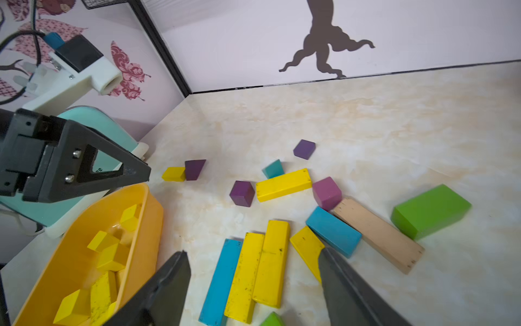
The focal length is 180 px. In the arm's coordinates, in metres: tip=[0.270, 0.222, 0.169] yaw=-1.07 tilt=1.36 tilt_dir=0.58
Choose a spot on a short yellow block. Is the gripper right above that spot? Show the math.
Short yellow block: at (305, 245)
Going straight down, the gripper lands: below the picture
Gap right in the picture ≈ 0.017 m
Gap up in the picture ≈ 0.068 m
Picture right, in the arm's axes = (cos(yaw), sin(yaw)) = (cos(-1.07), sin(-1.07)) = (0.480, -0.877)
Picture up, in the arm's axes = (-sin(yaw), cos(yaw)) = (0.877, 0.480)
Move = gap right · picture right + gap up · picture up = 0.017 · (0.480, -0.877) + 0.068 · (0.877, 0.480) = (0.068, 0.018) m
New position = tip + move = (0.270, 0.222) + (0.068, 0.018) = (0.338, 0.240) m
Distance to move = √(0.068² + 0.018²) = 0.070 m
Lined up (within 0.02 m)? 0.070 ≥ 0.02, so no
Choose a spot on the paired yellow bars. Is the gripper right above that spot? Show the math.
Paired yellow bars: at (262, 268)
Going straight down, the gripper lands: below the picture
Gap right in the picture ≈ -0.040 m
Gap up in the picture ≈ 0.050 m
Picture right, in the arm's axes = (cos(yaw), sin(yaw)) = (cos(-1.07), sin(-1.07)) = (0.480, -0.877)
Picture up, in the arm's axes = (-sin(yaw), cos(yaw)) = (0.877, 0.480)
Move = gap right · picture right + gap up · picture up = -0.040 · (0.480, -0.877) + 0.050 · (0.877, 0.480) = (0.025, 0.059) m
New position = tip + move = (0.270, 0.222) + (0.025, 0.059) = (0.295, 0.281) m
Distance to move = √(0.025² + 0.059²) = 0.064 m
Lined up (within 0.02 m)? 0.064 ≥ 0.02, so no
